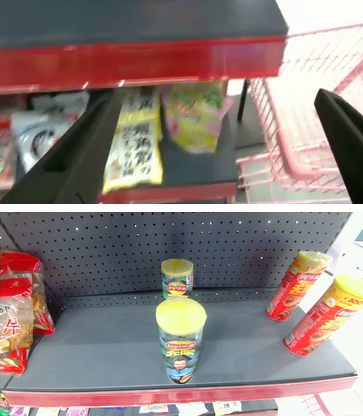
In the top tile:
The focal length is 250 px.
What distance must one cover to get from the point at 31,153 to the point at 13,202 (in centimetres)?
61.2

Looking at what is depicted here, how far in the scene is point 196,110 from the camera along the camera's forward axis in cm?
52.4

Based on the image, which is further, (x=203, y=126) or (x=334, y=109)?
(x=203, y=126)

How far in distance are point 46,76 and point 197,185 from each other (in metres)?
0.430

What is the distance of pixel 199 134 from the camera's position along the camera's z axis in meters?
0.571

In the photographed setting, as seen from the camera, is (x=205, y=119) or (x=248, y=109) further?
(x=248, y=109)

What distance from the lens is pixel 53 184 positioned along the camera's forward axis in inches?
2.84

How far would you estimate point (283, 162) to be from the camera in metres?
0.380

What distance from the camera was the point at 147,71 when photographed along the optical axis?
248 mm

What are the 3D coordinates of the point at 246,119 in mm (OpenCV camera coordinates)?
(334, 93, 1273)

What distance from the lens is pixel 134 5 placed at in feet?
0.857

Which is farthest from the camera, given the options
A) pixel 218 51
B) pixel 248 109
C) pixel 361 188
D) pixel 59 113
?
pixel 248 109

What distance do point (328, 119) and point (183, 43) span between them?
6.12 inches

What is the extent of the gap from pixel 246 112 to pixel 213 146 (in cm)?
74.1

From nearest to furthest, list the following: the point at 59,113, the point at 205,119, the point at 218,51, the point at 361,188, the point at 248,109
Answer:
1. the point at 361,188
2. the point at 218,51
3. the point at 205,119
4. the point at 59,113
5. the point at 248,109

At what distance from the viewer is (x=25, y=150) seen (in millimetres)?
598

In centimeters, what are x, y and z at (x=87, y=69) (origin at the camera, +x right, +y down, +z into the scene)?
(-9.0, -3.1, 24.7)

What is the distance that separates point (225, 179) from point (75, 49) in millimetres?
461

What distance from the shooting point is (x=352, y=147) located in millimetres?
87

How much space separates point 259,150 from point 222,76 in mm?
1016

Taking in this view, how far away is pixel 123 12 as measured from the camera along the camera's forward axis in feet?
0.838

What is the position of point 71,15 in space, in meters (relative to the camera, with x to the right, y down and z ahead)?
(-0.109, -0.086, 0.257)

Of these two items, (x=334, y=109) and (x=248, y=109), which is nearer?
(x=334, y=109)
